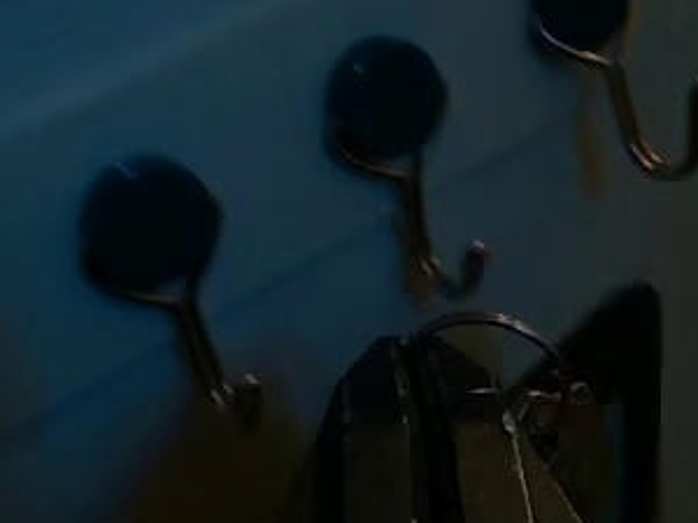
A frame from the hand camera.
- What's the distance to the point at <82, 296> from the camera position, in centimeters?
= 12.0
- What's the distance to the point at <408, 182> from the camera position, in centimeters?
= 14.5
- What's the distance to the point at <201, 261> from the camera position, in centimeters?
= 12.5
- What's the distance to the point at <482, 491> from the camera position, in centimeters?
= 8.2
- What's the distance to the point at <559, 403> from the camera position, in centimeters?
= 15.6
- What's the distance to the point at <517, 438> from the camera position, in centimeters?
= 8.9
